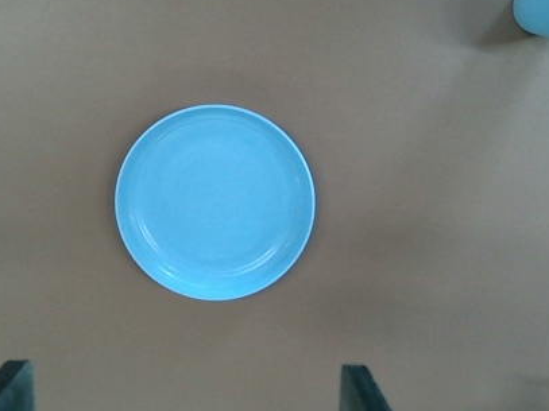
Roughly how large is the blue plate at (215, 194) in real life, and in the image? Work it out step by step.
Physical size ~ 19.9 cm
Edges: (116, 202), (314, 202)
Size in pixels = 314 - 116 = 198 px
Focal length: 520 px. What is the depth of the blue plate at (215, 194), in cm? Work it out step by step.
Distance = focal length * physical size / size in pixels = 520 * 19.9 / 198 = 52.3 cm
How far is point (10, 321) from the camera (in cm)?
57.0
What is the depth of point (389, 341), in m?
0.564
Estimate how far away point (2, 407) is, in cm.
12.8
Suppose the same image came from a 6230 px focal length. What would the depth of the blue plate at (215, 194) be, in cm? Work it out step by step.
Distance = focal length * physical size / size in pixels = 6230 * 19.9 / 198 = 626.1 cm
